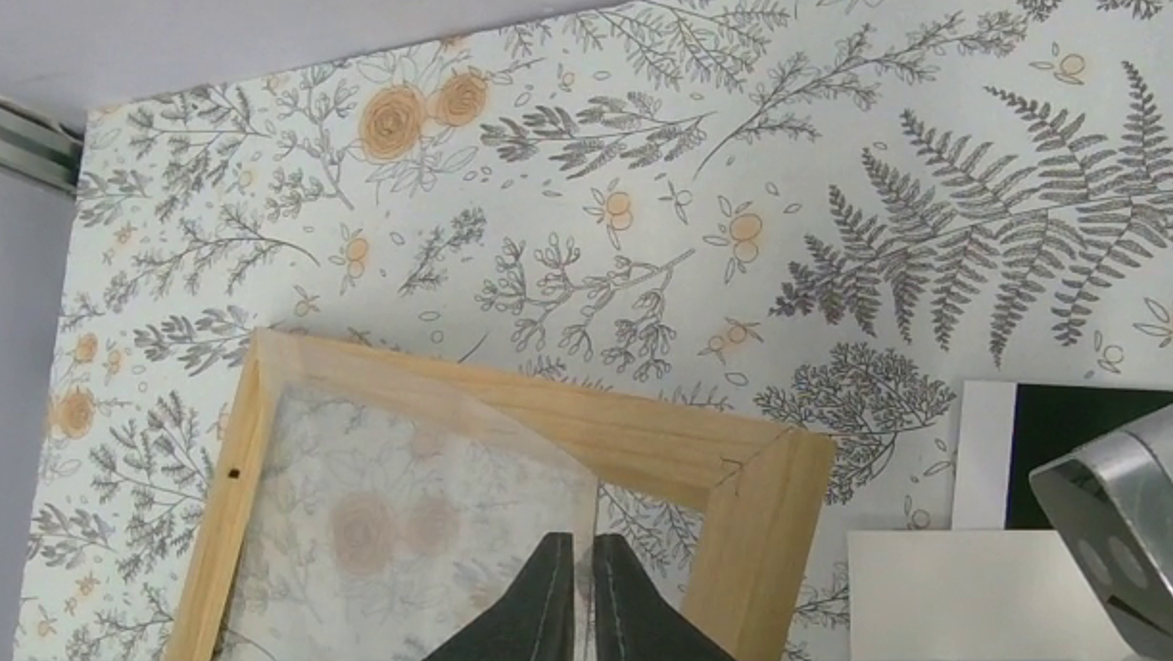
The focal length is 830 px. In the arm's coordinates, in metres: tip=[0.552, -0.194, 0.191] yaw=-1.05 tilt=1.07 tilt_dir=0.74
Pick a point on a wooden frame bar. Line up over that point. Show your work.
Wooden frame bar: at (730, 465)
Where the gripper would land: (767, 555)
Offset right in the image ≈ 0.020 m, ignoring height (the point only appears left of the landing spot because of the viewpoint)
Offset up in the image ≈ 0.016 m
Image right, in the arm's axes = (cos(yaw), sin(yaw)) = (cos(-1.05), sin(-1.05)) = (0.498, -0.867)
Image up, in the arm's axes = (-sin(yaw), cos(yaw)) = (0.867, 0.498)
Move = offset right * image right + offset up * image up = 0.020 * (0.498, -0.867) + 0.016 * (0.867, 0.498) = (0.024, -0.009) m
Target = tip + move = (0.552, -0.194) + (0.024, -0.009) = (0.576, -0.203) m
Distance to move = sqrt(0.024^2 + (-0.009)^2) = 0.026 m
Lined up before moving (within 0.02 m)? 0.026 >= 0.02, so no
